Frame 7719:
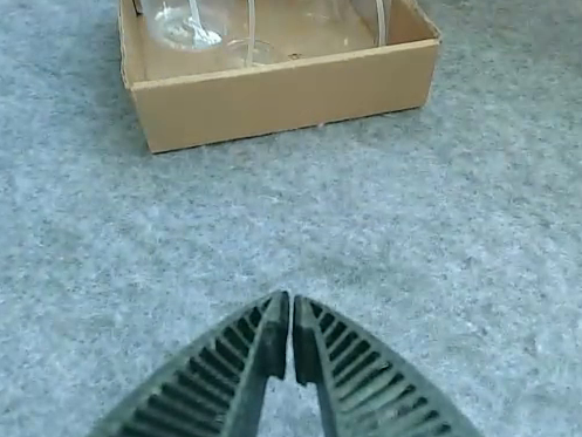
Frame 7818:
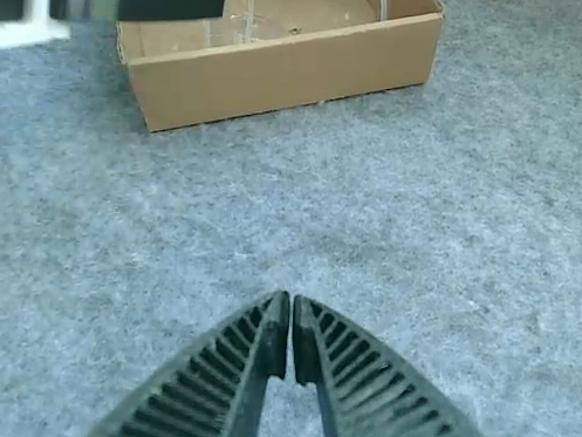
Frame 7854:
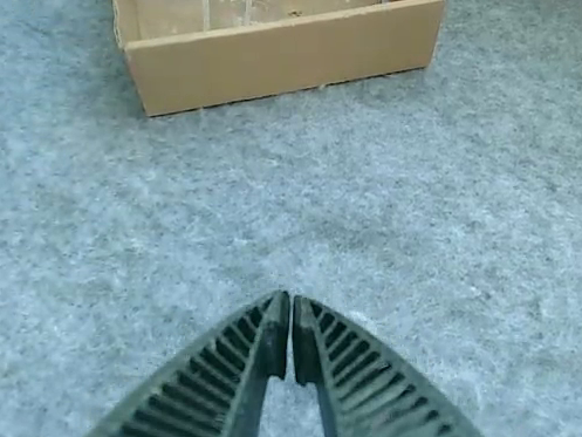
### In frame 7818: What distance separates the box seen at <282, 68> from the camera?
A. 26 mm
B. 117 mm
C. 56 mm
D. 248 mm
D

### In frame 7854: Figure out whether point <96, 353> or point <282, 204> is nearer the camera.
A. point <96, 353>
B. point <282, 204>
A

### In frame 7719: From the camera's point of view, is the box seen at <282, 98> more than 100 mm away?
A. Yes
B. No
A

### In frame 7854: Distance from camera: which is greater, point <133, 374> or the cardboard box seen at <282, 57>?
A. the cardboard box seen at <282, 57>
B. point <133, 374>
A

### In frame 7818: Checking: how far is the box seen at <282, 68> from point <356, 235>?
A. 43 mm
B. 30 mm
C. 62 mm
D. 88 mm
D

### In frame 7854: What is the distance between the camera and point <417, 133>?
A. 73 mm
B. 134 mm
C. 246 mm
C

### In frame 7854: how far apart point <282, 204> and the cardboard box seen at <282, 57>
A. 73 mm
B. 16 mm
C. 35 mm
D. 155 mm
A

